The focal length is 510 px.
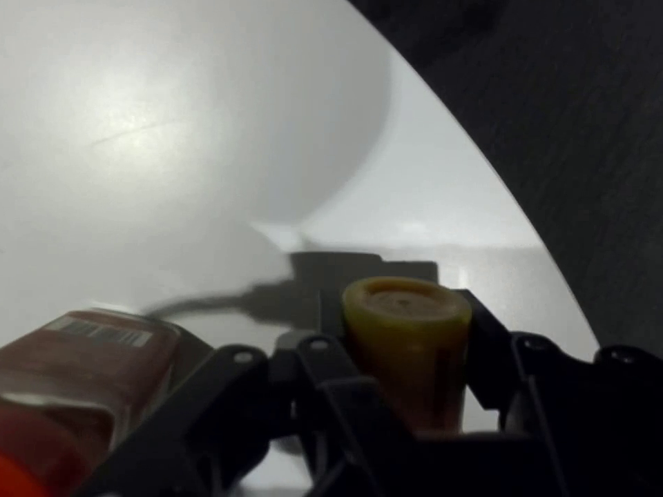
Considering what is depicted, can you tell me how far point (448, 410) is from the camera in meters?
0.144

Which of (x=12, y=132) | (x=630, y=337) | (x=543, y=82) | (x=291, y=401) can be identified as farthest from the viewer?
(x=630, y=337)

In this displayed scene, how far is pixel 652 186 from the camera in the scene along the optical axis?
95.3cm

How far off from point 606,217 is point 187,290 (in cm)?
95.0

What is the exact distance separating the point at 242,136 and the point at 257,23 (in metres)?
0.041

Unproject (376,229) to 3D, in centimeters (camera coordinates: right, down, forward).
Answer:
(1.7, -0.7, 19.4)

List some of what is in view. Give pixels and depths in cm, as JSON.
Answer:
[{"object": "yellow tub", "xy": [412, 358], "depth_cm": 13.5}]

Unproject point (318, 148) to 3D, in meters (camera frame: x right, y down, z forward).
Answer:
(-0.005, -0.037, 0.189)

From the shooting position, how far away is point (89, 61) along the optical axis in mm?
178

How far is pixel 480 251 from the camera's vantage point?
199 millimetres

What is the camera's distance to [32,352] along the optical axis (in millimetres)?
129

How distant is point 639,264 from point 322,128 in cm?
98.1

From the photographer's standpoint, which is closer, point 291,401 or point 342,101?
point 291,401

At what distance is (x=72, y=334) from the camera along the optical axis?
0.485 ft

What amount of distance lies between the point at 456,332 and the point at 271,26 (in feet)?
0.412

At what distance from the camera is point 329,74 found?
0.613ft

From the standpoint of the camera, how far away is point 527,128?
3.028ft

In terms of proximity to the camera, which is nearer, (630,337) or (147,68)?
(147,68)
